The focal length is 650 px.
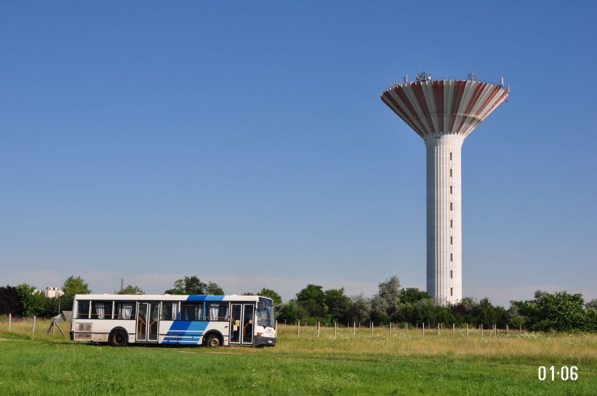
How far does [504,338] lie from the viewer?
4384cm

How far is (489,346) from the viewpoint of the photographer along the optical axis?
38.4 metres

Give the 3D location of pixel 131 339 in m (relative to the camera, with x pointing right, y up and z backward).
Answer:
(-9.65, -8.20, -37.66)

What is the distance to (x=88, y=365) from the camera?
24109mm

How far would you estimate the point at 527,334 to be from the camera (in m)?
49.1

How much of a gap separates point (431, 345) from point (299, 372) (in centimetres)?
1777

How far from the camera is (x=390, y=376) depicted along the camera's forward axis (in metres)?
22.4

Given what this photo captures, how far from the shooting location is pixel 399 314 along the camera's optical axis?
252ft

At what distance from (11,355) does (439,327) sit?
4714cm

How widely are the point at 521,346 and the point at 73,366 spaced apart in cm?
2467

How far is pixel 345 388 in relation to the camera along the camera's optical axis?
19.3 meters

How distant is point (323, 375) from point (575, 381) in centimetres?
852

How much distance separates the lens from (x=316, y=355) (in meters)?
32.7

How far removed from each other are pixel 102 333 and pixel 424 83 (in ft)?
176

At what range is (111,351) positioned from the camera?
105ft

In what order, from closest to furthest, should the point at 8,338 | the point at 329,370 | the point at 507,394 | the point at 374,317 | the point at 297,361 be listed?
the point at 507,394 → the point at 329,370 → the point at 297,361 → the point at 8,338 → the point at 374,317

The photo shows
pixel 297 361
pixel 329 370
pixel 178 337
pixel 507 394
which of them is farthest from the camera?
pixel 178 337

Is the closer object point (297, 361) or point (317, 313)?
point (297, 361)

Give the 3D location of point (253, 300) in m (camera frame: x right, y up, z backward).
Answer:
(-2.55, -5.80, -36.97)

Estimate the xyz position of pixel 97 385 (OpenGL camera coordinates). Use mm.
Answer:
(-5893, -5501, -19109)

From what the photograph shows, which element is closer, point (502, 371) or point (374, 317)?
point (502, 371)

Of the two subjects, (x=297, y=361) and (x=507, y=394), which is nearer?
(x=507, y=394)

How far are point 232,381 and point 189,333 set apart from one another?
16963 mm
